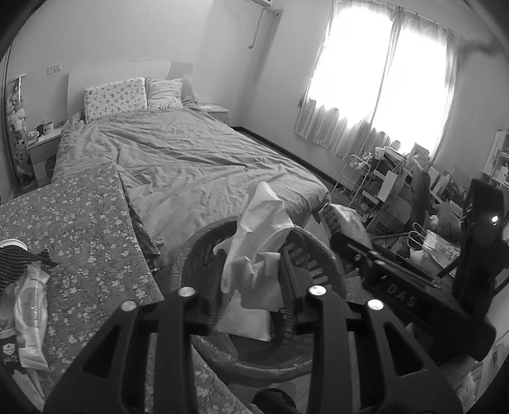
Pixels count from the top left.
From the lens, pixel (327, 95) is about 1899 mm away.
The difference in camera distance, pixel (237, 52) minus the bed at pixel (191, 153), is 1002 mm.
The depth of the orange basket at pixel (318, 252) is 328 mm.
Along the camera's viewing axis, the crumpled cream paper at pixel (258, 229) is 125 mm out.
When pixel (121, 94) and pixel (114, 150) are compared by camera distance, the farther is pixel (121, 94).
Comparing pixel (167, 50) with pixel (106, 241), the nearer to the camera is pixel (106, 241).
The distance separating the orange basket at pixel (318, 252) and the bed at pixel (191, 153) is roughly 930 mm.
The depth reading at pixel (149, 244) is 462 mm.
